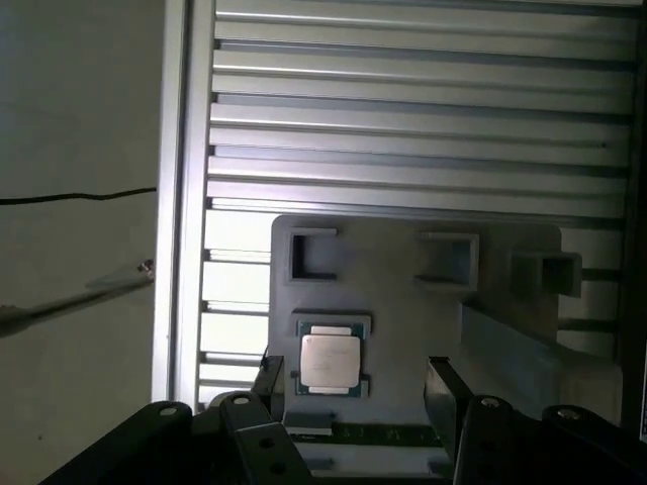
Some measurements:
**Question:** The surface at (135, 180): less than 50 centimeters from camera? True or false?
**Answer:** false

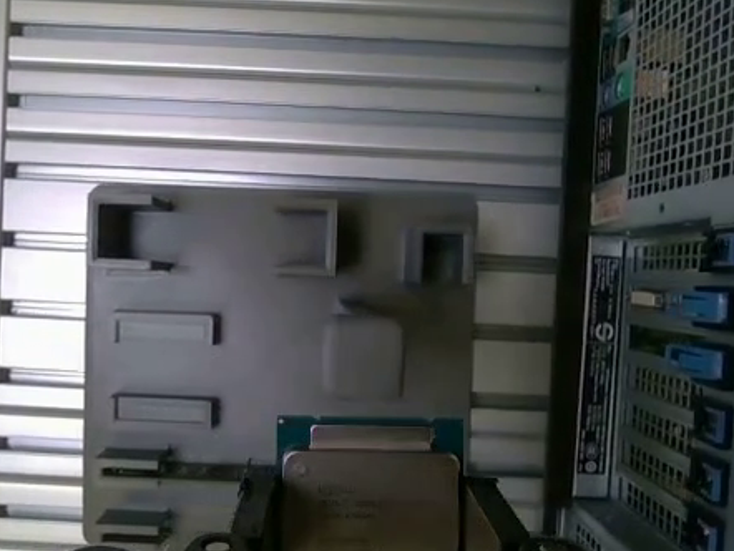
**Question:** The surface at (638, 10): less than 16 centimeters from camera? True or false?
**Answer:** false

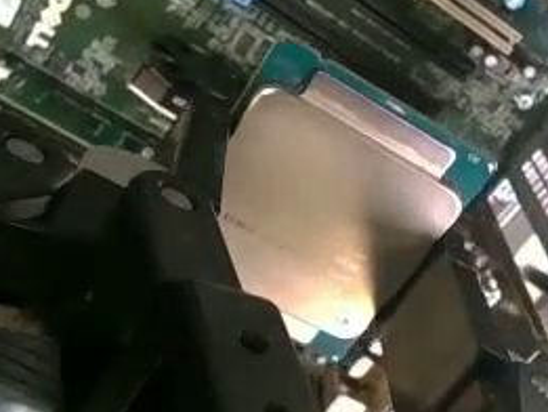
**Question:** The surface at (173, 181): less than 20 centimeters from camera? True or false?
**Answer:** true

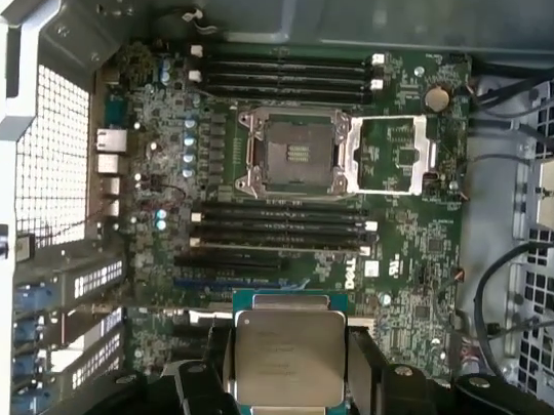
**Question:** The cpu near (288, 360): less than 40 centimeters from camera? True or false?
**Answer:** true

